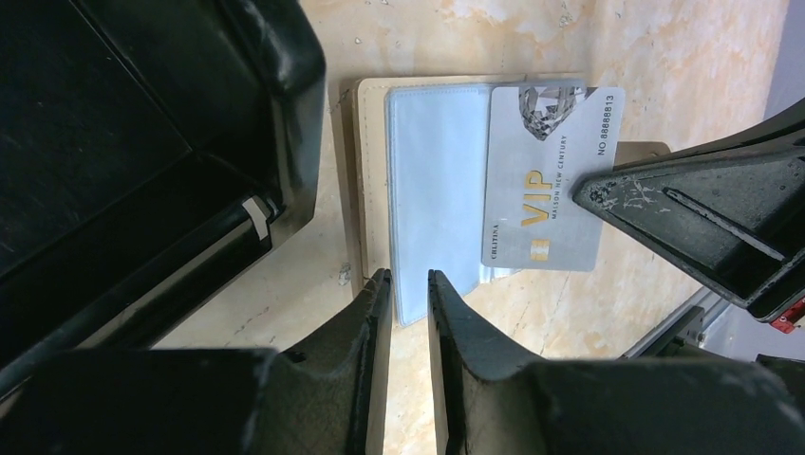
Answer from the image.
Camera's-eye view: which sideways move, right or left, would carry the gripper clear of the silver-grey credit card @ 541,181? left
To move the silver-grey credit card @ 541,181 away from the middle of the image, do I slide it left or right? right
